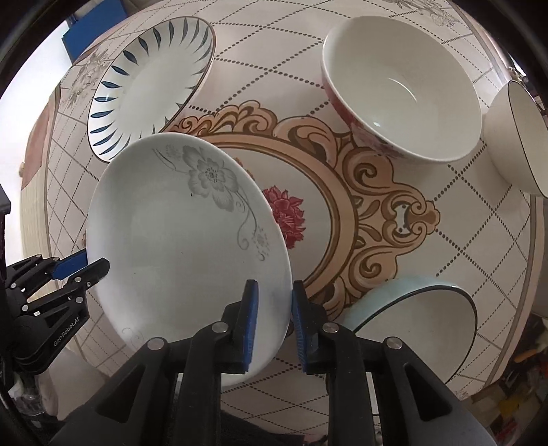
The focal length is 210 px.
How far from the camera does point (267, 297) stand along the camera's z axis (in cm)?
13.0

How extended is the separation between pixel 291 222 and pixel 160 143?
11.4 centimetres

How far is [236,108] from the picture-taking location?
0.155m

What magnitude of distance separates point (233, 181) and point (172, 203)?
0.208 ft

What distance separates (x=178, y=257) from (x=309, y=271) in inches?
4.24

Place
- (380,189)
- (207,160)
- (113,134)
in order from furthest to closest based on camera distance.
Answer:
(113,134) > (380,189) > (207,160)

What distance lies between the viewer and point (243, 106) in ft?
0.505

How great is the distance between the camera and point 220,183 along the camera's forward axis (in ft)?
0.440

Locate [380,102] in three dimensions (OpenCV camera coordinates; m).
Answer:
(0.089, -0.108, 0.134)

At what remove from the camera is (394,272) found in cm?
15.0

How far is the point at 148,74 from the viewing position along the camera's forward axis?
165 millimetres

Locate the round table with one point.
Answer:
[462, 223]

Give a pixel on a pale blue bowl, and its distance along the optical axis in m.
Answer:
[418, 316], 0.149 m

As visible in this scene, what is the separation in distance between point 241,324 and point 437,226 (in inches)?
6.58

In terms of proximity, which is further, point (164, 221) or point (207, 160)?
point (164, 221)

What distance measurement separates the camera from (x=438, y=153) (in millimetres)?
123

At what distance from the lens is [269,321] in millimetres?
125

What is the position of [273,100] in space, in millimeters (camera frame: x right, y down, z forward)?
(1, -109, 149)

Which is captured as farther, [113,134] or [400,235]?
[113,134]

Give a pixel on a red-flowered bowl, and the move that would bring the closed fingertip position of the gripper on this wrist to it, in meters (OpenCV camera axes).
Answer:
(401, 100), offset (0.109, -0.151, 0.000)
